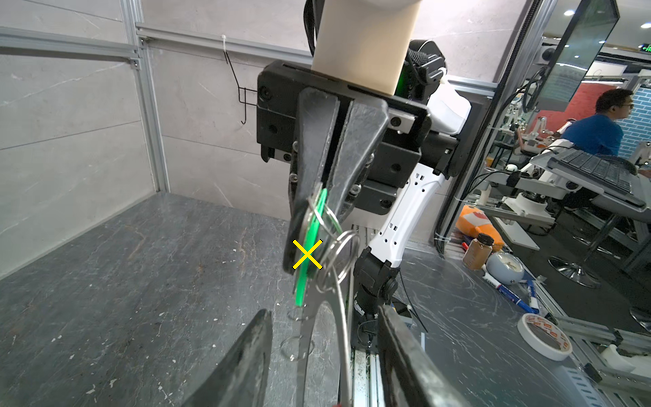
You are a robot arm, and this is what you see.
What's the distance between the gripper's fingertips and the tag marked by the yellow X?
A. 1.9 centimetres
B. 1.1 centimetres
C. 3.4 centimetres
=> C. 3.4 centimetres
